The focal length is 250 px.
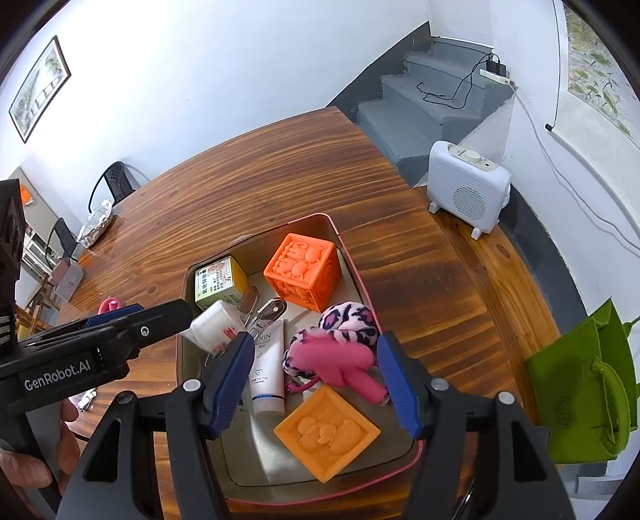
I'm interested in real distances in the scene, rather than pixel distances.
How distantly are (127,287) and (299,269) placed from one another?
0.38 meters

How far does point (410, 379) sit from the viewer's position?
80 millimetres

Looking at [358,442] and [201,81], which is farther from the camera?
[201,81]

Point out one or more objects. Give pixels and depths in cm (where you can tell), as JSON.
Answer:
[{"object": "knotted pink foam twist", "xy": [339, 366], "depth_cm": 15.8}, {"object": "green felt bag", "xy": [580, 384]}, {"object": "white boxy heater", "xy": [466, 188], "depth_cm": 52.2}]

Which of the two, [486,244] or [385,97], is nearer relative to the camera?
[486,244]

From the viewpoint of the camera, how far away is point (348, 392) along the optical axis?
0.20 m

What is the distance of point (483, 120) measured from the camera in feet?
2.52

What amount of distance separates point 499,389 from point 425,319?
0.11 m

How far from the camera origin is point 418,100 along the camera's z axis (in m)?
0.97

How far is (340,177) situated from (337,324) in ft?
0.91

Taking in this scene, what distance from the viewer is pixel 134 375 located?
0.26 meters

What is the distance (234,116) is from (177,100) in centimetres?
49.6

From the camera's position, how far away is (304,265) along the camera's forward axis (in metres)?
0.22

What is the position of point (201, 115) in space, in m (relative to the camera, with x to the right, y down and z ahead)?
(-0.858, -1.188, 1.431)

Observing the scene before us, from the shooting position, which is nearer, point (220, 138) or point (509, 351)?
point (509, 351)

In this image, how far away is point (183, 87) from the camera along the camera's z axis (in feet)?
3.99

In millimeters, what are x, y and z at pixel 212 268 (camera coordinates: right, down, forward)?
(-115, -5, 259)

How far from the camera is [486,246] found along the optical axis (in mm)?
580
